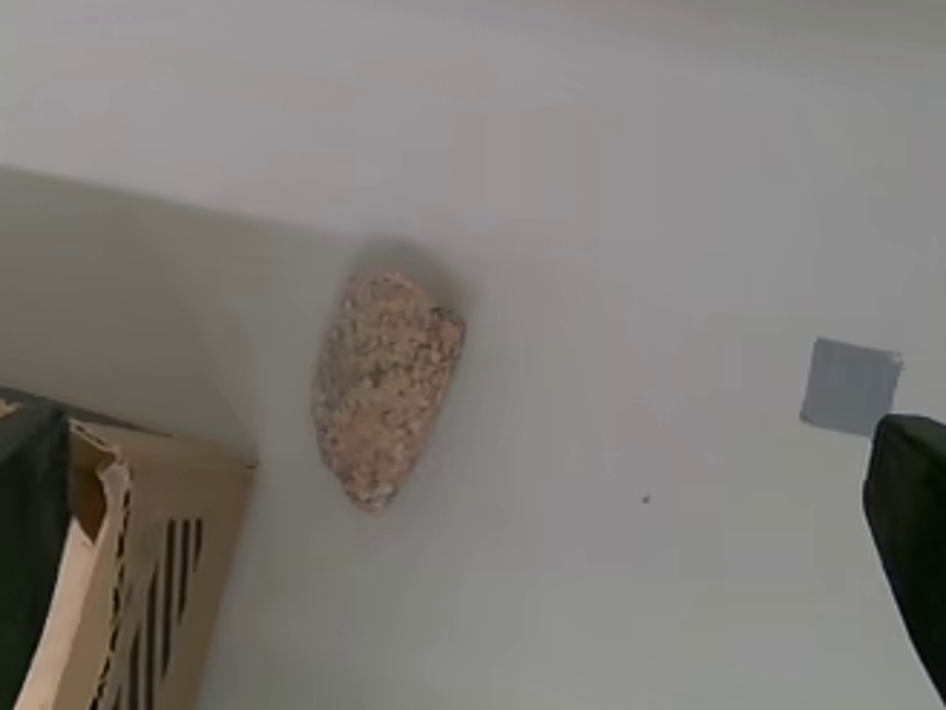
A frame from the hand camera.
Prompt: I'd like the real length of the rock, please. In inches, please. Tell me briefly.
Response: Estimated 2.5 inches.

